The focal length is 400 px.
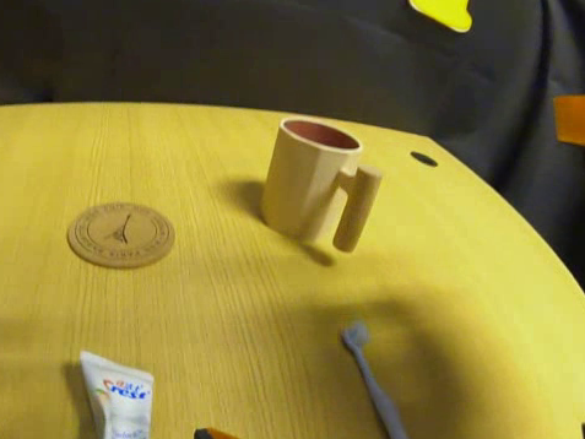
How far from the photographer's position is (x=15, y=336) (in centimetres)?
18.4

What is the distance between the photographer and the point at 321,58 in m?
0.617

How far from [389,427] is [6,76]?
672 millimetres

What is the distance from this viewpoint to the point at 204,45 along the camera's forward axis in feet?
1.784

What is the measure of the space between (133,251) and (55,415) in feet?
0.524

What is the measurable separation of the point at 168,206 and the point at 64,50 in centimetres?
35.6

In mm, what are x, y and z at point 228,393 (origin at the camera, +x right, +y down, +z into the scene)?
(-30, 114, 209)

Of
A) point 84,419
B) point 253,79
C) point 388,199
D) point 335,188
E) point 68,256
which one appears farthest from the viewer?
point 253,79

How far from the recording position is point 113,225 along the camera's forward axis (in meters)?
0.307

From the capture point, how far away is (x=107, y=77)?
527mm

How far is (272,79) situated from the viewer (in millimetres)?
624

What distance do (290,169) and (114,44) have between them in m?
0.372

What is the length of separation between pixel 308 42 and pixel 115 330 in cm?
56.9

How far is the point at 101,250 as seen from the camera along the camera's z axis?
0.275 metres

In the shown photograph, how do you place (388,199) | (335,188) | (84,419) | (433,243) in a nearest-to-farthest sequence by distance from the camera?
(84,419) → (335,188) → (433,243) → (388,199)

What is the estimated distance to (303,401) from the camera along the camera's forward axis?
22.1 cm

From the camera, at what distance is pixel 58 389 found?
16.8 cm

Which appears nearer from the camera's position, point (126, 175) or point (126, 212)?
point (126, 212)

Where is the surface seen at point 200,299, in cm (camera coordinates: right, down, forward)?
(-6.4, 6.4, 26.7)

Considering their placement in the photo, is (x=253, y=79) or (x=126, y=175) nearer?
(x=126, y=175)

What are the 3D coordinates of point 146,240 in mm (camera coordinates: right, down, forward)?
(-118, 19, 302)

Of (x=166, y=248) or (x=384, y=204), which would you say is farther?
(x=384, y=204)

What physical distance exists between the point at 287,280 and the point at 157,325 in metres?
0.117
